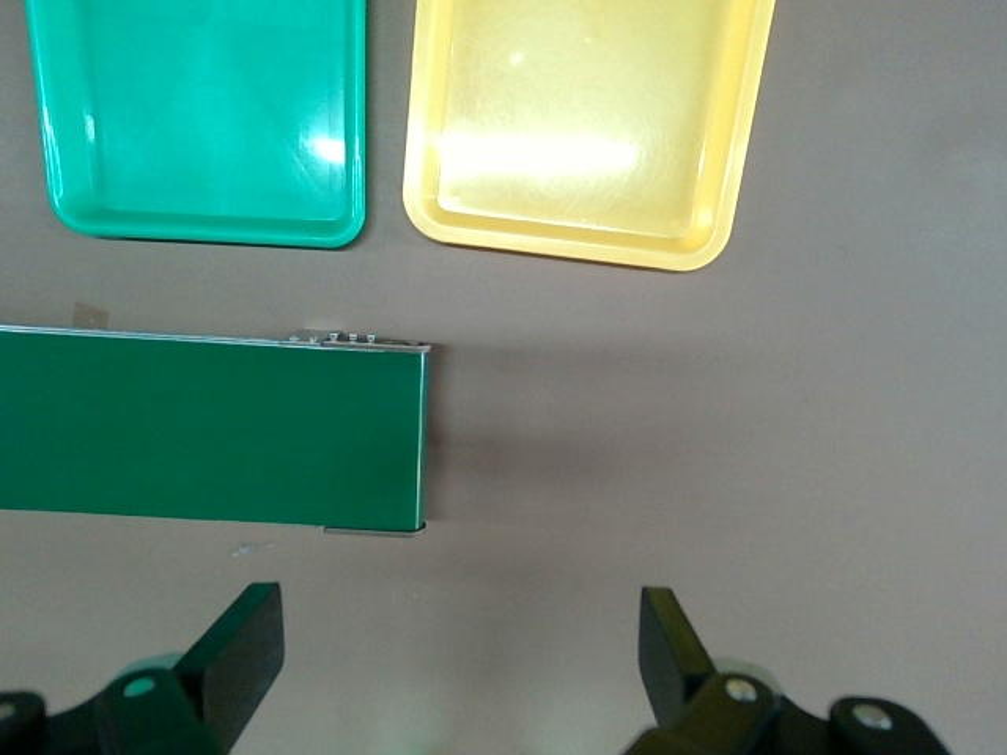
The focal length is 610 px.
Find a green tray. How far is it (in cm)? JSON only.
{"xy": [200, 118], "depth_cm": 49.2}
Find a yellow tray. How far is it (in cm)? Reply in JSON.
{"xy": [578, 126], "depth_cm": 49.5}
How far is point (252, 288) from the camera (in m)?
0.525
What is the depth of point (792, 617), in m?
0.604
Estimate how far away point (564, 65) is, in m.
0.484
